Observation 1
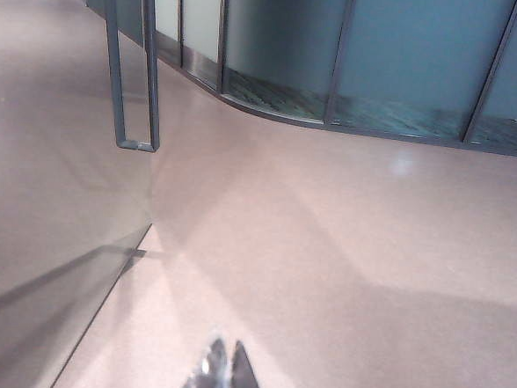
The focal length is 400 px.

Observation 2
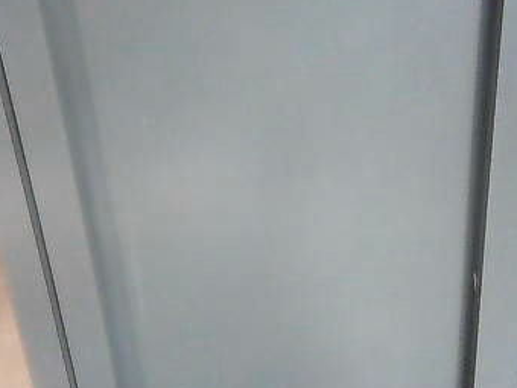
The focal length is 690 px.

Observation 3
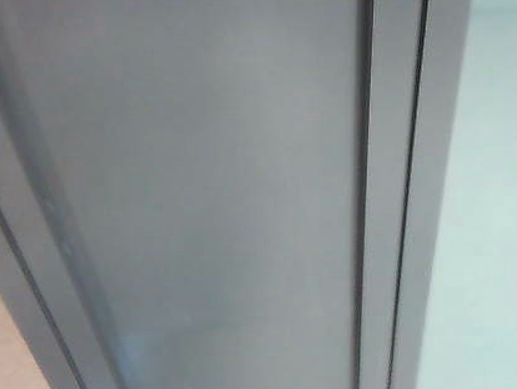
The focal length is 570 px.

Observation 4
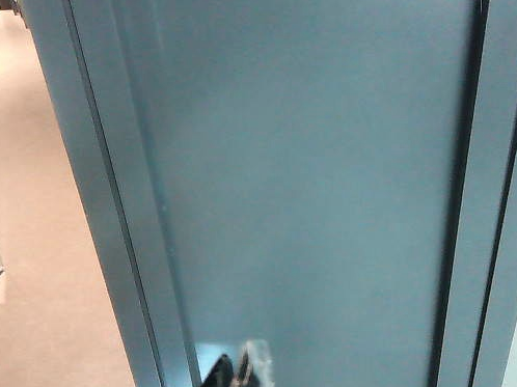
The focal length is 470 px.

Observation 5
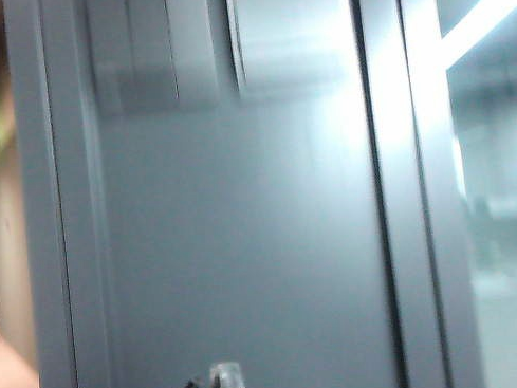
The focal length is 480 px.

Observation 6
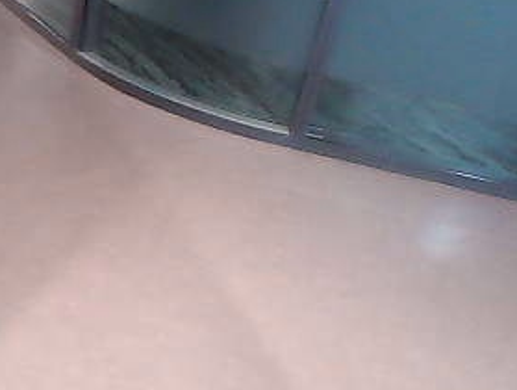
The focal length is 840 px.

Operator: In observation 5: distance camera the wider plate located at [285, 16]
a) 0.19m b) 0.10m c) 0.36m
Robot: c) 0.36m
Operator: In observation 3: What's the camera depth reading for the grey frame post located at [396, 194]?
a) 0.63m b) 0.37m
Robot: b) 0.37m
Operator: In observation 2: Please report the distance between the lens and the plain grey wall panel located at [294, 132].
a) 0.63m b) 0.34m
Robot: b) 0.34m
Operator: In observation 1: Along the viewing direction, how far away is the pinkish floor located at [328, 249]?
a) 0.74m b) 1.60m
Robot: b) 1.60m
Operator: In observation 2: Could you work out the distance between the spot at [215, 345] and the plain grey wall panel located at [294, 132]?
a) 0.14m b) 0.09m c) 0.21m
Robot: a) 0.14m
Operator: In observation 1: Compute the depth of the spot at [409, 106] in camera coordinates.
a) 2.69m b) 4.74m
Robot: a) 2.69m
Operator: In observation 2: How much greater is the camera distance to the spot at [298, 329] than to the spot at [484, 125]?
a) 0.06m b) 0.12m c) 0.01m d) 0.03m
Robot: a) 0.06m
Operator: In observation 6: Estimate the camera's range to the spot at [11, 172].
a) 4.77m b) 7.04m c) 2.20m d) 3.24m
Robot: c) 2.20m
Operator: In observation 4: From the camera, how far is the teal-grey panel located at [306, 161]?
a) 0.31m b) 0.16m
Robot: a) 0.31m
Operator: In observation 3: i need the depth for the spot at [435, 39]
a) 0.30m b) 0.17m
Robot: a) 0.30m
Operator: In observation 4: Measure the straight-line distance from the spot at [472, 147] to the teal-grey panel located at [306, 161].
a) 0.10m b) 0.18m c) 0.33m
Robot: a) 0.10m
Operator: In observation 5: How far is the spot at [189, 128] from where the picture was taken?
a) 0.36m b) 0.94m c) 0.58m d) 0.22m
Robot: a) 0.36m
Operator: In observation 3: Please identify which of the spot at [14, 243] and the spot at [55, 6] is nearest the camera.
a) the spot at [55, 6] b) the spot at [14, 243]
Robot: a) the spot at [55, 6]
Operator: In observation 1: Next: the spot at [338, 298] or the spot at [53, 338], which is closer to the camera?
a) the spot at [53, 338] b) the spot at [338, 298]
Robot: a) the spot at [53, 338]
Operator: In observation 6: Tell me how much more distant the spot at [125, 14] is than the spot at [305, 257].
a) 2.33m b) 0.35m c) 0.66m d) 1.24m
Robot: c) 0.66m
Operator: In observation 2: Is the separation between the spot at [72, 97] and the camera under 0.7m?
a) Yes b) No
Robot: a) Yes
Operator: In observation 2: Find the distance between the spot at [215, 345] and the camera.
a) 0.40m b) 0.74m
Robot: a) 0.40m
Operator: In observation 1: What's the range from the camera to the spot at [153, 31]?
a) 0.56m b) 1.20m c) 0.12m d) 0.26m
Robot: b) 1.20m
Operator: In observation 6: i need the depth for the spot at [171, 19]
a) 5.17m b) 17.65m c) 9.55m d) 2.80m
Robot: d) 2.80m
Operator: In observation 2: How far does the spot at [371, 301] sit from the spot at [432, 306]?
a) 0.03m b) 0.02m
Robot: a) 0.03m
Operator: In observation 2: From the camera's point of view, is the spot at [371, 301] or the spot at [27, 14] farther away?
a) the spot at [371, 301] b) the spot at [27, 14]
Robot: a) the spot at [371, 301]
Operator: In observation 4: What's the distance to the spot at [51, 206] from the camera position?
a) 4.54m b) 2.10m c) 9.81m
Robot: b) 2.10m
